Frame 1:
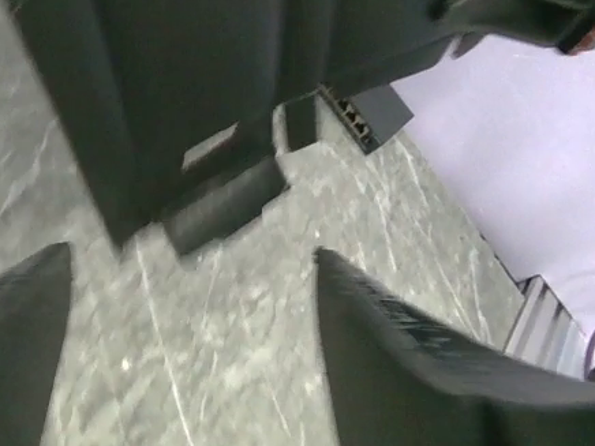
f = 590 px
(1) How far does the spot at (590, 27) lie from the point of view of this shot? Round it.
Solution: ~30 cm
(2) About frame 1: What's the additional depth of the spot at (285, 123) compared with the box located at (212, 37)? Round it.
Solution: ~8 cm
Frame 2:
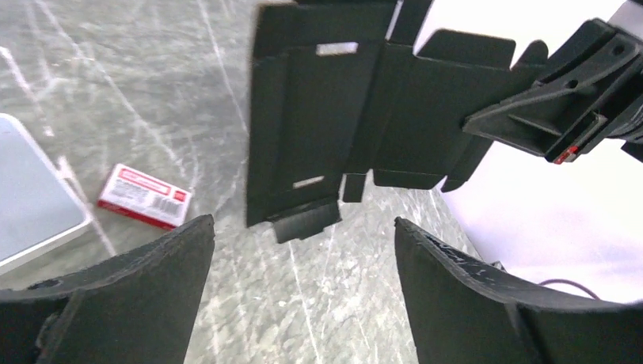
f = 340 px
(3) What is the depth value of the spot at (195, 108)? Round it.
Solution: ~40 cm
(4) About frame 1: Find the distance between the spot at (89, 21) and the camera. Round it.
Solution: ~16 cm
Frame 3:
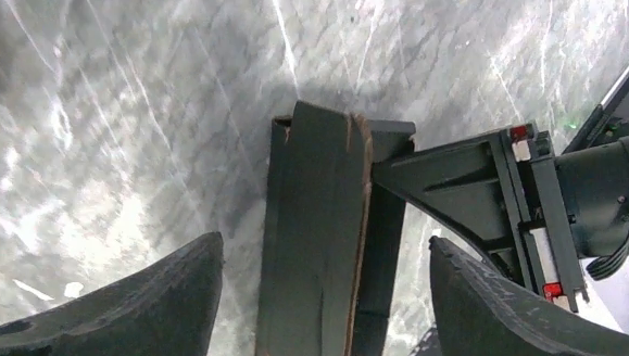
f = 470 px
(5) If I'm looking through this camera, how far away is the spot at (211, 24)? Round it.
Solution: ~22 cm
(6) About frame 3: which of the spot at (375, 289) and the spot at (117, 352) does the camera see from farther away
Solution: the spot at (375, 289)
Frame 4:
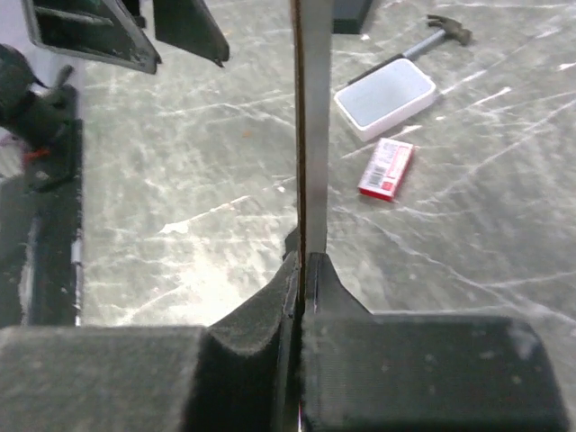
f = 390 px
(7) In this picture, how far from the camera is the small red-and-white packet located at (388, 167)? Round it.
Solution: ~41 cm
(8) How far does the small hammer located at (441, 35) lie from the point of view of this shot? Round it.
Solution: ~49 cm
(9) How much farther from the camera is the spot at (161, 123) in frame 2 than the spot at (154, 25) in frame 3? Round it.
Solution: 15 cm
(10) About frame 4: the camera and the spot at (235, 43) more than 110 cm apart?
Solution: no
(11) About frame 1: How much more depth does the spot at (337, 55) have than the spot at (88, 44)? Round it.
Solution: ~9 cm
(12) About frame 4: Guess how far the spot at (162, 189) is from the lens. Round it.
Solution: ~51 cm
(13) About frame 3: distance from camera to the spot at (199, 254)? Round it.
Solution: ~13 cm
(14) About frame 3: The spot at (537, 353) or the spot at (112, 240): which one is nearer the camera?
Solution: the spot at (537, 353)
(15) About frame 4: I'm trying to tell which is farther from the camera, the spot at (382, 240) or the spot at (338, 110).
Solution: the spot at (338, 110)
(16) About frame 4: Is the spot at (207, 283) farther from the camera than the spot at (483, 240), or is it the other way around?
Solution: the spot at (207, 283)
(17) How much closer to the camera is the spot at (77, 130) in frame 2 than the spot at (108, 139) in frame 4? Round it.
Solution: 29 cm
